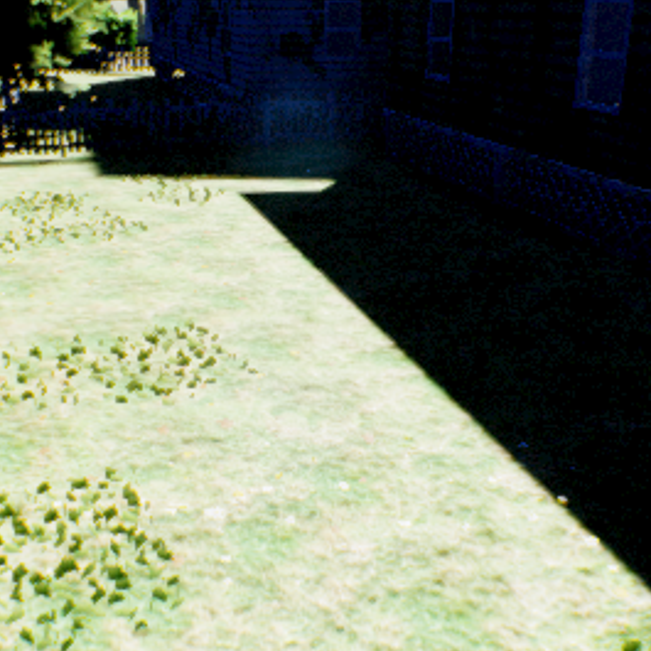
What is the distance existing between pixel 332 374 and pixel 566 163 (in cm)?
646

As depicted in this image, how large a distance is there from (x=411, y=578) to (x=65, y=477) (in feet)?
8.95

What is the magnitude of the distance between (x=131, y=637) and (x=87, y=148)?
1558 cm

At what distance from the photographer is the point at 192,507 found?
578 centimetres

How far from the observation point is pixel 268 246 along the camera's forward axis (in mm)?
11667

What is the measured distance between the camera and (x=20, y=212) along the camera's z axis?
13144 mm

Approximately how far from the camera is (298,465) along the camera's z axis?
632 cm

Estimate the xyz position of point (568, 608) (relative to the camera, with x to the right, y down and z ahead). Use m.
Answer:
(1.45, 1.68, 4.99)

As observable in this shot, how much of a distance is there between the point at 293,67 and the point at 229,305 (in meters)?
12.9

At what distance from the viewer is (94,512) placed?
18.6 ft

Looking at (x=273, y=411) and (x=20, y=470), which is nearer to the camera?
(x=20, y=470)

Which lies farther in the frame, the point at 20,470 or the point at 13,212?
the point at 13,212

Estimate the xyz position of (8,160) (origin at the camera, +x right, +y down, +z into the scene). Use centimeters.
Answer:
(-735, -383, 1752)

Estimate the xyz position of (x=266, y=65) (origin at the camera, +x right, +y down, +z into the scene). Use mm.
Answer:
(-1599, -6941, 20251)

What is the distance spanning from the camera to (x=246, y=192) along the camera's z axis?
14.9 meters

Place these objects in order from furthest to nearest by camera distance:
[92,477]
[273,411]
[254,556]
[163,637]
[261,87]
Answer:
[261,87] → [273,411] → [92,477] → [254,556] → [163,637]

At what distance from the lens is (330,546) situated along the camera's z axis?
543cm

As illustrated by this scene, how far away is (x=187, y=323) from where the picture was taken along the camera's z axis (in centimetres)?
880

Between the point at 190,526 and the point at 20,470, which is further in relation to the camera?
the point at 20,470

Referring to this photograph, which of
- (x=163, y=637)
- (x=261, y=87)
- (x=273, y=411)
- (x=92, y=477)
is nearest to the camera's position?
(x=163, y=637)

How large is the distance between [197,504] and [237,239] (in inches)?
265

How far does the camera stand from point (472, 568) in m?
5.29

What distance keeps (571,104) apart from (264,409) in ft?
25.0
